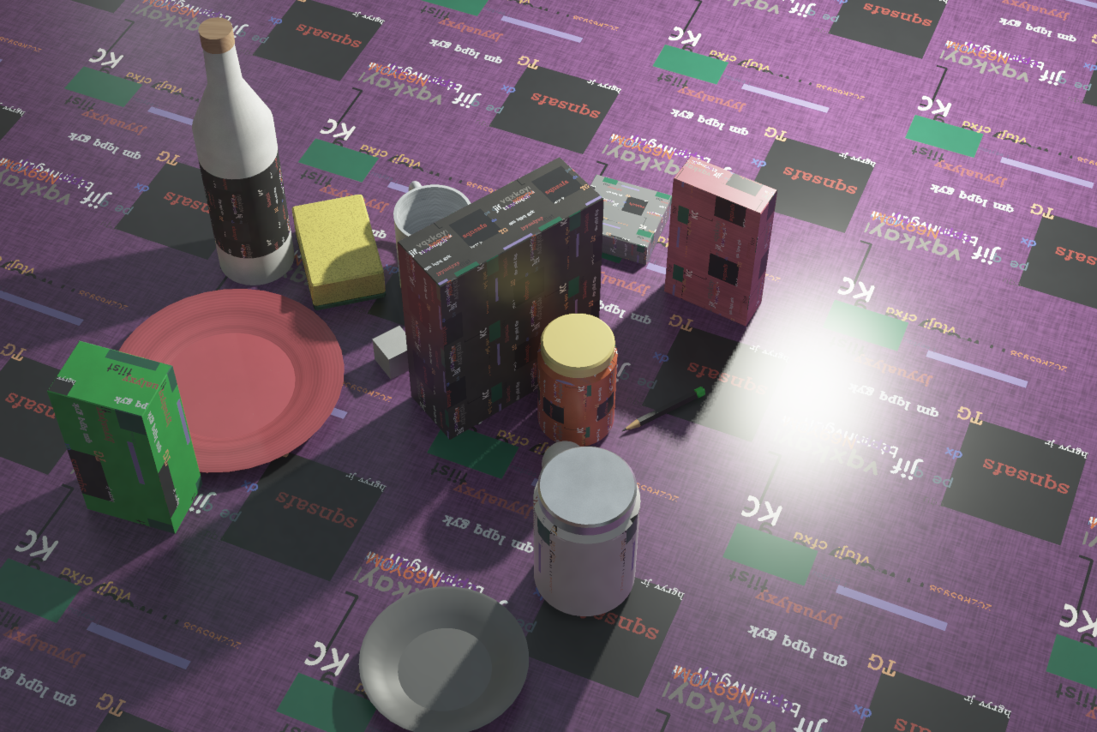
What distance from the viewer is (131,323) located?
1779 mm

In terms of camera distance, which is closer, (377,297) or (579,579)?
(579,579)

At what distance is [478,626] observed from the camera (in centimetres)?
155.3

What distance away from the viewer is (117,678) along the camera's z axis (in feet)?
5.02

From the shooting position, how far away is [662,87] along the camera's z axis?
78.65 inches

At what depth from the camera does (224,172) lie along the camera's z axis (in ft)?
5.54

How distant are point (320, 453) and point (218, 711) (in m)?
0.28

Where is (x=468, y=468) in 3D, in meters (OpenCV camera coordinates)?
(-0.074, 0.095, 1.669)

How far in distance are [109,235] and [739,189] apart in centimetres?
65.6

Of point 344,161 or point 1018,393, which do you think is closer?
point 1018,393

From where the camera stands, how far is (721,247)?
5.628 feet

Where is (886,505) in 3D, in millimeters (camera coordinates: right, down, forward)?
(309, 127, 1644)

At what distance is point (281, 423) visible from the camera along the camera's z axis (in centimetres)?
169.2

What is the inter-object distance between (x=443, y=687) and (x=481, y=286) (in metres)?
0.34

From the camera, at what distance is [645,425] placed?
1.70 metres

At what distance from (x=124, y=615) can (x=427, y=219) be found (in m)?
0.50

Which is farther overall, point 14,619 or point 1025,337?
point 1025,337
